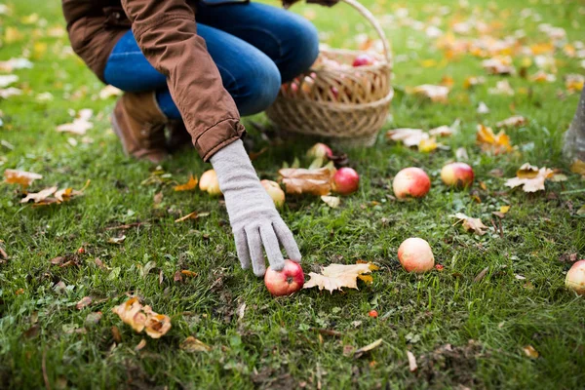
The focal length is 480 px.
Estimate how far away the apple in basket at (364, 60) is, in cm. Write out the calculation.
Opposite edges: (352, 62), (374, 59)
Physical span ≈ 13.0 cm
Apparent span = sqrt((374 - 352)^2 + (62 - 59)^2) = 22 px
Depth = focal length * physical span / apparent span = 480 * 13.0 / 22 = 283.6 cm
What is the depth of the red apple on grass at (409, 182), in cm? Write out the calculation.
Opposite edges: (392, 182), (430, 182)
Physical span ≈ 17.3 cm
Apparent span = 430 - 392 = 38 px
Depth = focal length * physical span / apparent span = 480 * 17.3 / 38 = 218.5 cm
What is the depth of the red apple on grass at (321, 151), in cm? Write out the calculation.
Opposite edges: (307, 151), (332, 152)
Physical span ≈ 13.5 cm
Apparent span = sqrt((332 - 307)^2 + (152 - 151)^2) = 25 px
Depth = focal length * physical span / apparent span = 480 * 13.5 / 25 = 259.2 cm
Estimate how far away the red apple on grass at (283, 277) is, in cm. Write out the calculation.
Opposite edges: (264, 277), (304, 277)
Physical span ≈ 13.1 cm
Apparent span = 304 - 264 = 40 px
Depth = focal length * physical span / apparent span = 480 * 13.1 / 40 = 157.2 cm
